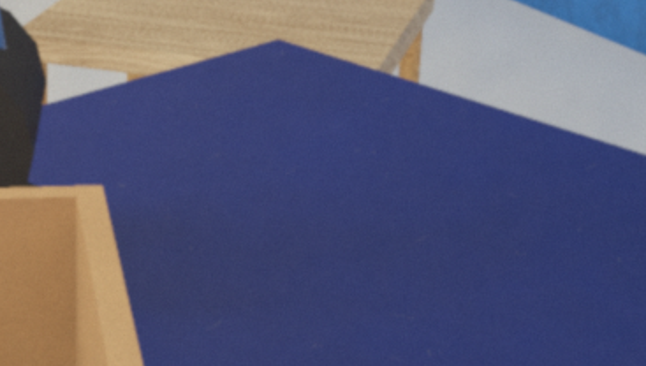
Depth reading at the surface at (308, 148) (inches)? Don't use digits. forty-eight inches
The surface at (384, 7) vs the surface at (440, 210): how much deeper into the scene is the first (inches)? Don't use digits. forty-three inches
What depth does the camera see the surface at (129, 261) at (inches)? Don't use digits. forty-one inches
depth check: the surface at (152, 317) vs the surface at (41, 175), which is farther the surface at (41, 175)
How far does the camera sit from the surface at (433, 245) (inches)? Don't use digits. forty-three inches
